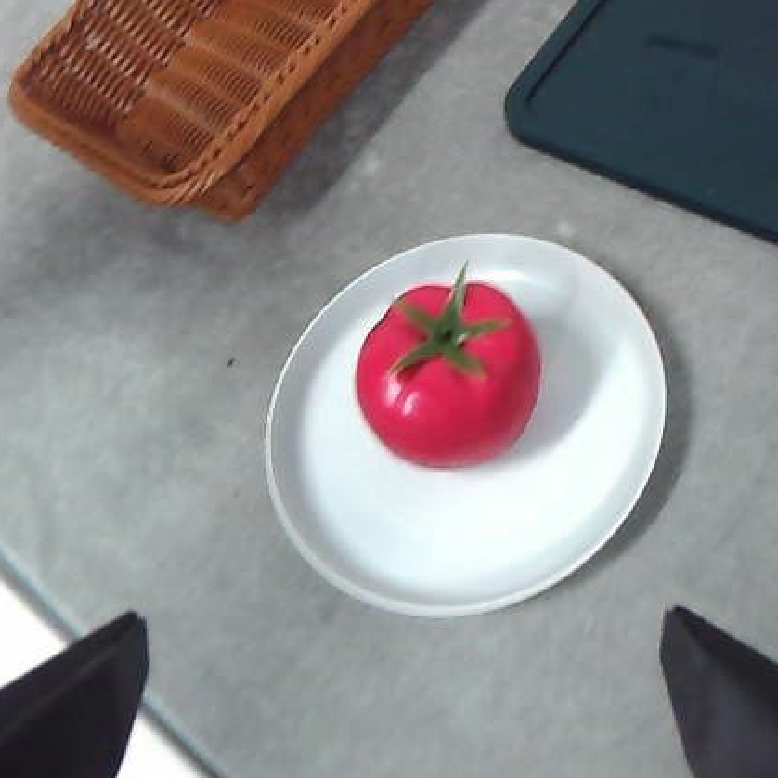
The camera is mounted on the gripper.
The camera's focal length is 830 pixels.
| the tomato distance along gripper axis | 22 centimeters |
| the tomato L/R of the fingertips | Right |
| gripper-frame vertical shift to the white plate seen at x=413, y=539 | Down 11 centimeters |
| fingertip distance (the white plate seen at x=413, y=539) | 25 centimeters |
